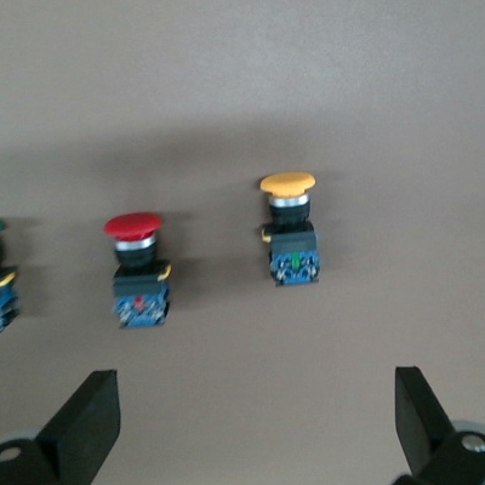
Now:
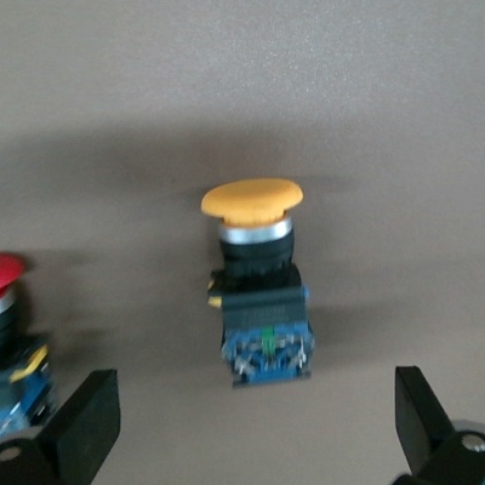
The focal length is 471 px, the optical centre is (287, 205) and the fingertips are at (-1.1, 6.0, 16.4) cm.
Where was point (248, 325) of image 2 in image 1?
[285, 252]
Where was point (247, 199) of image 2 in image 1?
[286, 183]
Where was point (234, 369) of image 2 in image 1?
[276, 277]
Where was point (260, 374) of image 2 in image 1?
[290, 279]
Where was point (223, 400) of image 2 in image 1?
[267, 299]
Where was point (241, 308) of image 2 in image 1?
[281, 242]
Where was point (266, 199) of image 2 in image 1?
[296, 182]
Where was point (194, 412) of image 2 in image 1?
[250, 306]
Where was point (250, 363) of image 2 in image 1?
[285, 273]
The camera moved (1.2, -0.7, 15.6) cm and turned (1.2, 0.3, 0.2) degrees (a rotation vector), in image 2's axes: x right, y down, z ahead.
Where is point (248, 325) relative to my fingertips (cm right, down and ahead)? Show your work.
Same point in image 1: (285, 252)
Lens distortion: small
Without the rotation = (285, 252) rotated by (-1.2, -0.3, -0.2) degrees = (283, 262)
Parallax in y = 262 − 325 = -63 px
Pixels from centre = 262 − 205 = 57 px
Depth = (focal length × move down − pixels from centre × move ahead) / parallax = (471 × (-0.7) − 57 × 15.6) / (-63) = (-329.7 − 889.2) / (-63) = -1218.9 / (-63) = 19.3 cm
Right of the camera = (x − centre x) × depth / focal length = (248 − 287) × 19.3 / 471 = -1.6 cm
Down from the camera = (y − centre y) × depth / focal length = (325 − 205) × 19.3 / 471 = 4.9 cm
Offset = (right, down, depth) − fingertips = (-1.6, 4.9, 19.3) − (-1.1, 6.0, 16.4) = (-0.5, -1.1, 2.9) cm
If I closed now, would that point be between the fingertips? no
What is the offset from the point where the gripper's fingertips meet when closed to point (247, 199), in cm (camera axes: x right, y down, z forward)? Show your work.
Same point in image 1: (286, 183)
Lens distortion: small
Without the rotation = (286, 183) rotated by (-1.2, -0.3, -0.2) degrees = (283, 193)
Parallax in x = 283 − 247 = 36 px
Pixels from centre = 283 − 287 = -4 px
Depth = (focal length × move right − pixels from centre × move ahead) / parallax = (471 × 1.2 − (-4) × 15.6) / 36 = (565.2 − (-62.4)) / 36 = 627.6 / 36 = 17.4 cm
Right of the camera = (x − centre x) × depth / focal length = (247 − 287) × 17.4 / 471 = -1.5 cm
Down from the camera = (y − centre y) × depth / focal length = (199 − 205) × 17.4 / 471 = -0.2 cm
Offset = (right, down, depth) − fingertips = (-1.5, -0.2, 17.4) − (-1.1, 6.0, 16.4) = (-0.4, -6.2, 1.0) cm
If I closed now, would that point be between the fingertips? no
